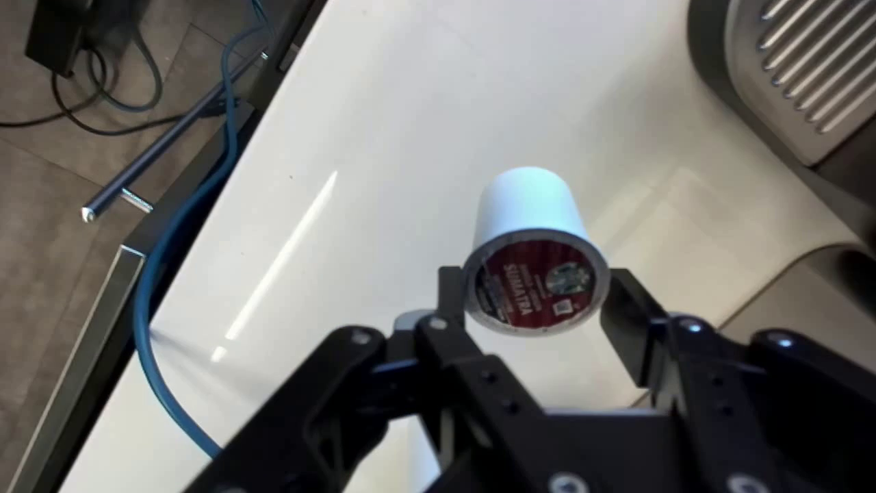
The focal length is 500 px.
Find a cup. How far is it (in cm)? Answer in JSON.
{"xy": [536, 253], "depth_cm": 15.6}
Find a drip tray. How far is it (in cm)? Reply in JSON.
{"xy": [807, 76], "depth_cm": 24.9}
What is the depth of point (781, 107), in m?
0.257
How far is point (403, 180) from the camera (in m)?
0.304
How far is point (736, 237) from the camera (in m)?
0.346
